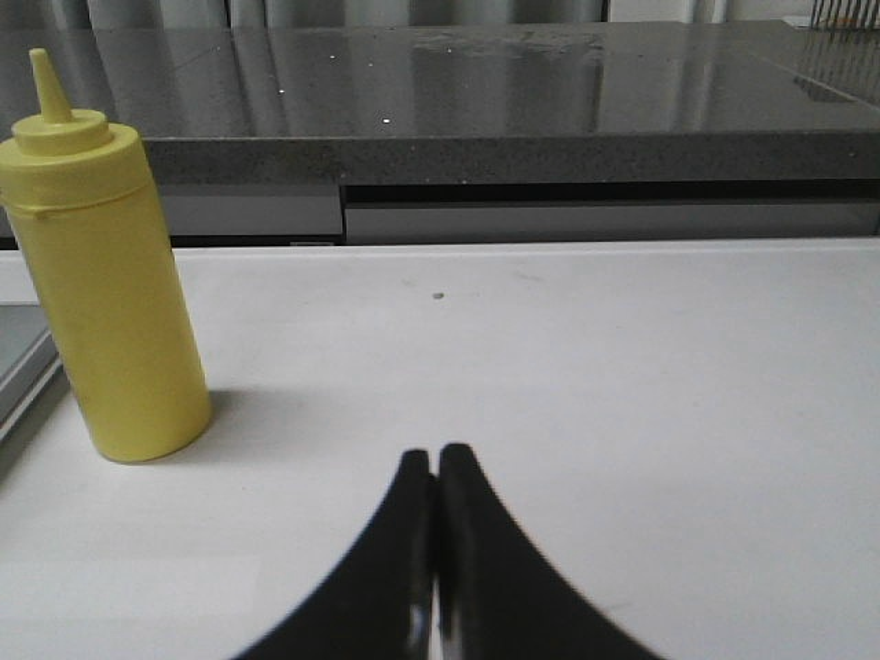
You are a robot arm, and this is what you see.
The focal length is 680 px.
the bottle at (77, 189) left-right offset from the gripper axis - 150 mm left.
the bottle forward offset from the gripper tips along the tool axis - 180 mm.
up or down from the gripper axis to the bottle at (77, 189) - Up.
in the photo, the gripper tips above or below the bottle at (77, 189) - Below.
